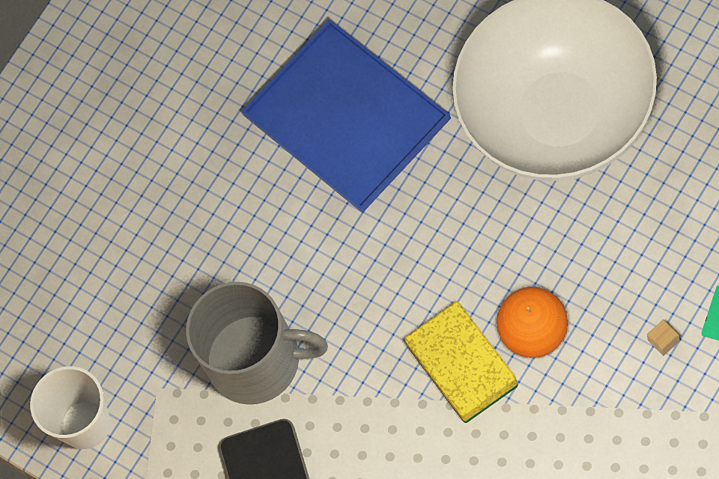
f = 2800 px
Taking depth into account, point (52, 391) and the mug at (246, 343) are 0.19 meters apart.
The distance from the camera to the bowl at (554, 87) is 2.78 meters.
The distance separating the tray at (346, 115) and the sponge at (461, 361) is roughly 0.30 meters.
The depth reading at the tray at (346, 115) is 2.80 meters.
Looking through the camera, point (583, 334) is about 2.69 meters away.
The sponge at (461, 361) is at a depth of 2.67 meters.
